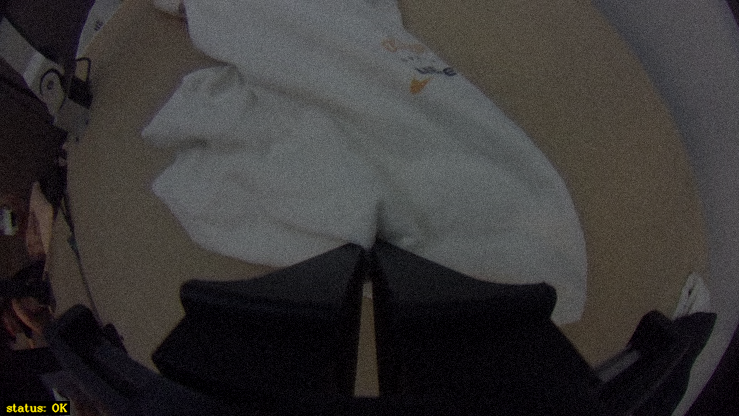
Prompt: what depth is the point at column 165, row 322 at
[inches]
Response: 6.1in

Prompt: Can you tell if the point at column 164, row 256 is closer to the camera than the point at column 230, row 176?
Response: no

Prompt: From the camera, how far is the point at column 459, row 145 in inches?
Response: 5.5in

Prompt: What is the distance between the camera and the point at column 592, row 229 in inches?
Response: 5.9in

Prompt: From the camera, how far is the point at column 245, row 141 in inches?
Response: 5.5in

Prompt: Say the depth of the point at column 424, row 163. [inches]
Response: 5.4in

